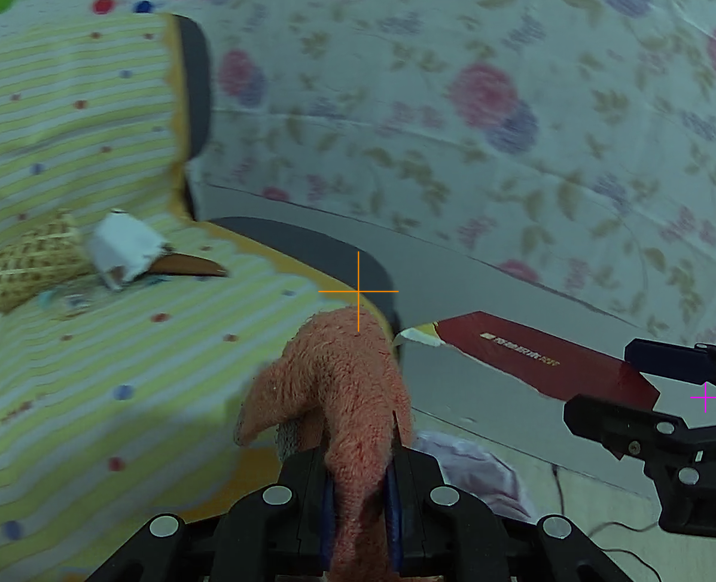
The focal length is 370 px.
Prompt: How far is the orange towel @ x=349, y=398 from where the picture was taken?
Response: 10.2 centimeters

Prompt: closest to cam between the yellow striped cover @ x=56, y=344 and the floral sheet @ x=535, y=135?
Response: The yellow striped cover

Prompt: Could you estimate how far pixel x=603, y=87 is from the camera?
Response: 39.3 centimeters

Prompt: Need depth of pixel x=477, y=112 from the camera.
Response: 50.7 centimeters

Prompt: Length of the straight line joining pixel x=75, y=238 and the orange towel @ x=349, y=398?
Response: 39.2 centimeters

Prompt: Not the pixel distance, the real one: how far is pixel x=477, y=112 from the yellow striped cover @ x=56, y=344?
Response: 61.3 centimeters

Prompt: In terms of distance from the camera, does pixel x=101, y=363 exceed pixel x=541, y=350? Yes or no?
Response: Yes

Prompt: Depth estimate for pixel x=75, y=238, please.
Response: 32.0 centimeters

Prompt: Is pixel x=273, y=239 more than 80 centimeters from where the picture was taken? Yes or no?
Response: No

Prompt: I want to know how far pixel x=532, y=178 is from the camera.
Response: 51.2 centimeters

